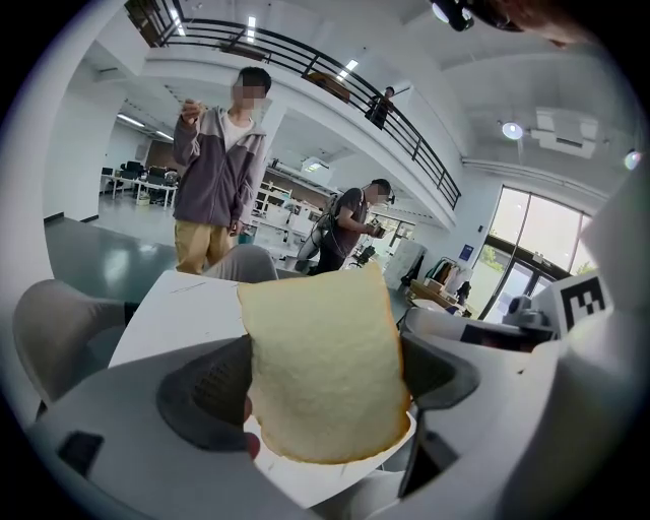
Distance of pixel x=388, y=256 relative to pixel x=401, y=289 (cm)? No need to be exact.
130
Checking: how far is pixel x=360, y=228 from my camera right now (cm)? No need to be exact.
123
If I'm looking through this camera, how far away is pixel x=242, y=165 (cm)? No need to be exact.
72
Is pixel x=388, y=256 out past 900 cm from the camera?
No
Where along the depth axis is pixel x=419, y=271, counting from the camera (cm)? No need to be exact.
432
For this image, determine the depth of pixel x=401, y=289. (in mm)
4339
